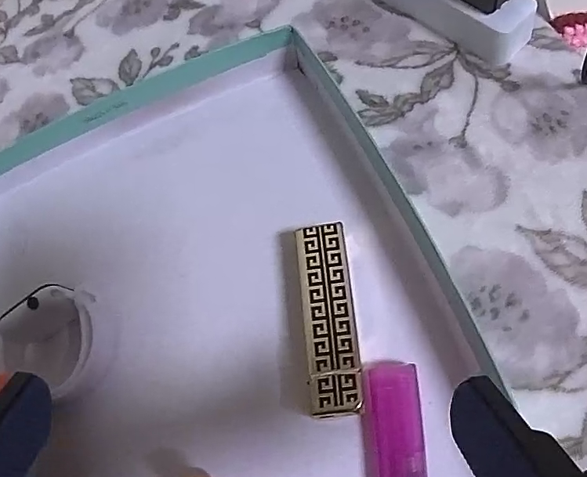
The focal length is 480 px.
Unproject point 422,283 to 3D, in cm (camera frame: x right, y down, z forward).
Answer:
(5.6, 1.9, 20.4)

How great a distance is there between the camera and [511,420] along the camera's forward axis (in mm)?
86

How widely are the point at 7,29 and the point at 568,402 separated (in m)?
0.49

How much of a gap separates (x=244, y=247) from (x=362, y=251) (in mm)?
55

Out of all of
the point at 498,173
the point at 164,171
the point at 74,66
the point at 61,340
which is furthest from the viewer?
the point at 74,66

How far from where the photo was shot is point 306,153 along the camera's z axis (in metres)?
0.24

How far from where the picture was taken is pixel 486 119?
9.62 inches

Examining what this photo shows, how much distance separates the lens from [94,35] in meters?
0.32

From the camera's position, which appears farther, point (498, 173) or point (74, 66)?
point (74, 66)

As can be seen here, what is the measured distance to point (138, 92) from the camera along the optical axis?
0.25 meters

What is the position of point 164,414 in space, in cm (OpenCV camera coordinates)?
(-5.5, 7.7, 19.5)

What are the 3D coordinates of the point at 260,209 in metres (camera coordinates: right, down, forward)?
(-0.016, -0.014, 0.233)

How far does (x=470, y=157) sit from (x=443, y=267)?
82 millimetres

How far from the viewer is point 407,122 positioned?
24.9 cm

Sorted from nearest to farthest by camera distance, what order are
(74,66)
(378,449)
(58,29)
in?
(378,449) < (74,66) < (58,29)

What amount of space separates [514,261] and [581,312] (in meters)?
0.04

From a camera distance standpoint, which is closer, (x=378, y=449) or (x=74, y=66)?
(x=378, y=449)

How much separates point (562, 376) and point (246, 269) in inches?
6.01

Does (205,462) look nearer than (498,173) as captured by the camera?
Yes

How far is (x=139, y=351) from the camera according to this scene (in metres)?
0.21

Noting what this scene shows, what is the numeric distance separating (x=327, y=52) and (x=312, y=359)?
0.19 metres

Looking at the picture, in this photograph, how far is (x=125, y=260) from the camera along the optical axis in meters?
0.23

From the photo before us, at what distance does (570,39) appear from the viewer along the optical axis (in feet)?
0.90
